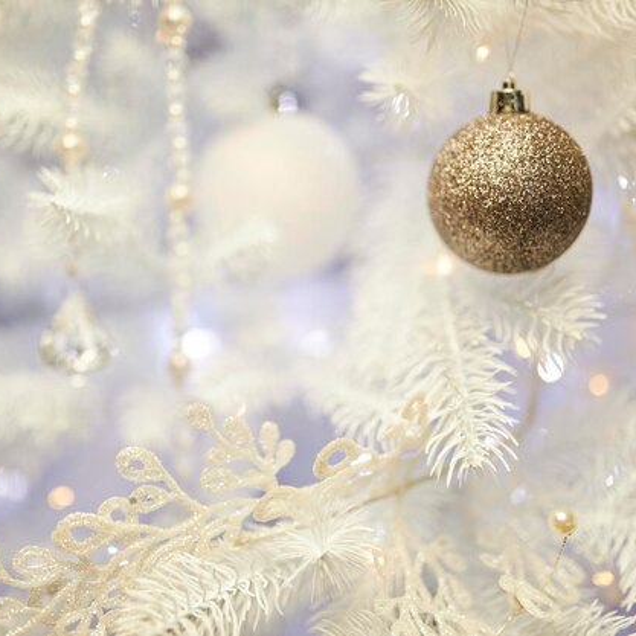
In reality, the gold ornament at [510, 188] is 6.0 centimetres wide.
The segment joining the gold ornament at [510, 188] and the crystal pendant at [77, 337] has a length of 22.1 centimetres.
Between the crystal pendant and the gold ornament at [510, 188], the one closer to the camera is the gold ornament.
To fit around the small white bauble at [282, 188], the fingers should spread 7.8 centimetres.
